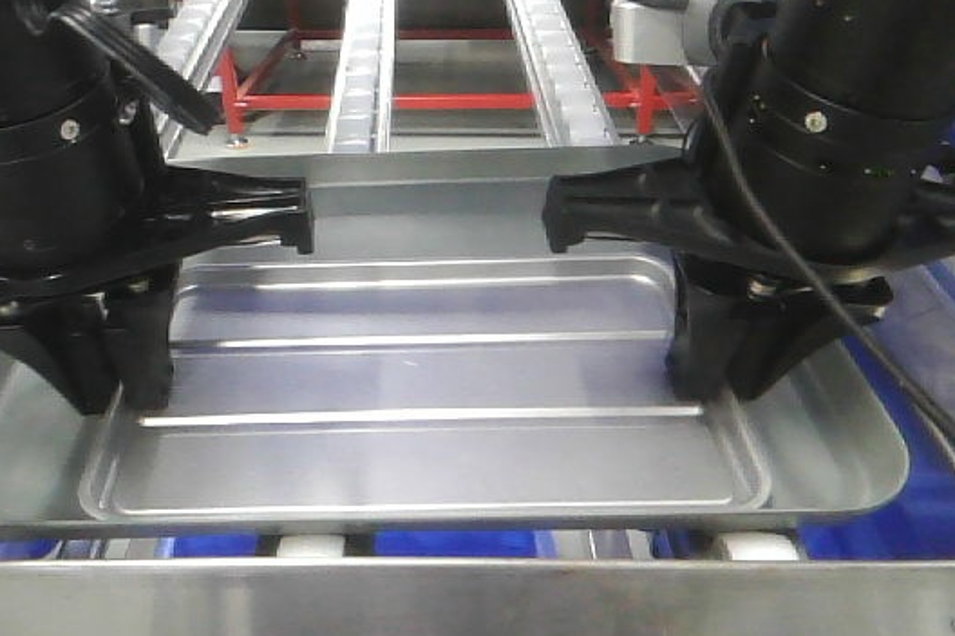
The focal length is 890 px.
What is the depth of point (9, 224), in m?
0.263
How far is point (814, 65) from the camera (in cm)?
24.7
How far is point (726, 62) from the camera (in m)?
0.284
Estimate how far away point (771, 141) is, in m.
0.267
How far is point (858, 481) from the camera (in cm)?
31.6
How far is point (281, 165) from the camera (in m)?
0.498
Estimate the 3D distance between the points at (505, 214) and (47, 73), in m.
0.275
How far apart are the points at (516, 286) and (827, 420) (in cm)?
14.0
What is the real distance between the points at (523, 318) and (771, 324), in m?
0.104
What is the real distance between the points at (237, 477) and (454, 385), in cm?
9.3
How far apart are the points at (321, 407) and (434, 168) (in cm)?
19.2
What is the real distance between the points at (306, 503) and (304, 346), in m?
0.086
